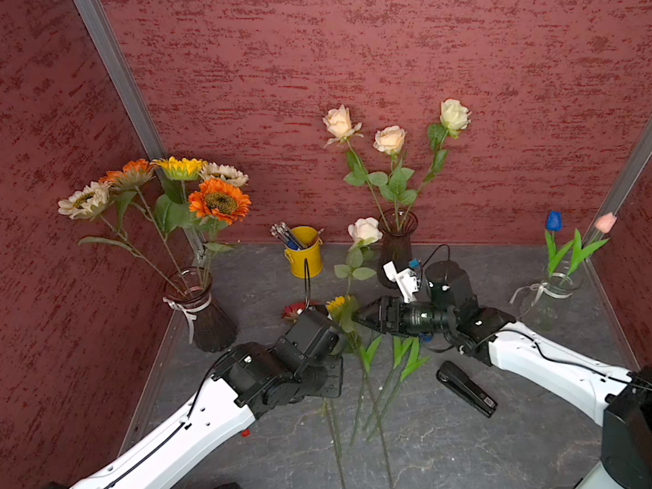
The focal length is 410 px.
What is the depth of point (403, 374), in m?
0.959
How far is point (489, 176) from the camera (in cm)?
108.2
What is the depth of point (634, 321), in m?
1.065
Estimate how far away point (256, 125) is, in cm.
97.0
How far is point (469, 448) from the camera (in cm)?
86.1
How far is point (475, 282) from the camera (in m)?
1.150
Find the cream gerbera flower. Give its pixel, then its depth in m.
(211, 170), 0.798 m
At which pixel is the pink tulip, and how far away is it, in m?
(582, 250), 0.920 m
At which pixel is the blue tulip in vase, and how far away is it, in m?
(554, 219), 0.883 m
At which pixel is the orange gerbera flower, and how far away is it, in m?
(135, 173), 0.746 m
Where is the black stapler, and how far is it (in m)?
(449, 374), 0.919 m
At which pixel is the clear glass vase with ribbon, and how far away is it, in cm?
(547, 293), 95.4 cm
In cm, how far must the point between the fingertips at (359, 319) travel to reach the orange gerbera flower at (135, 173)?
49.2
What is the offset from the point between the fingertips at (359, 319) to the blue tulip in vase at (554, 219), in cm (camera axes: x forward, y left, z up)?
10.0, -41.9, 20.8
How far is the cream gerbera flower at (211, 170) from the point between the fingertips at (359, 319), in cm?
41.2
